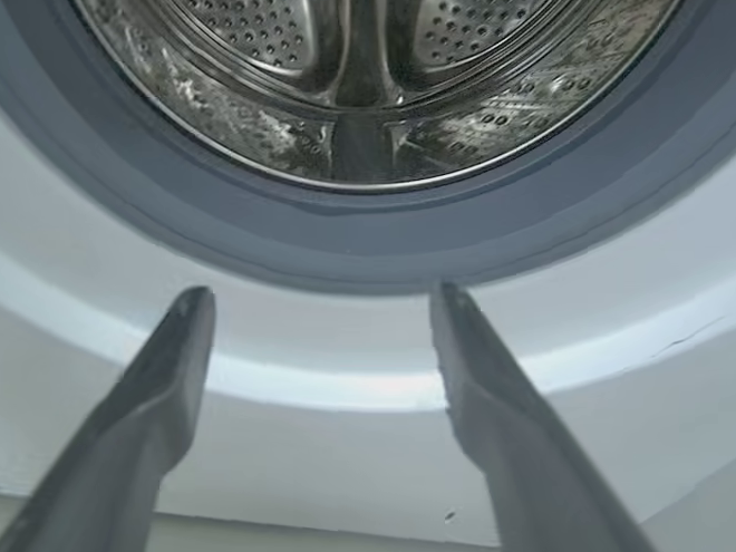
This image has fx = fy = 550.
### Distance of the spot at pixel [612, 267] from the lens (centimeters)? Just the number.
28.4

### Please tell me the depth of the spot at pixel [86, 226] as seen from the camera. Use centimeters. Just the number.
26.6

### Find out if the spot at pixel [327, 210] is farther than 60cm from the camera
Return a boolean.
False

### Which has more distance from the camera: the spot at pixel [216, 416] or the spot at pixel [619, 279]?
spot at pixel [216, 416]

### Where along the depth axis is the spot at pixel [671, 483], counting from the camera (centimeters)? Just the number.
40.4

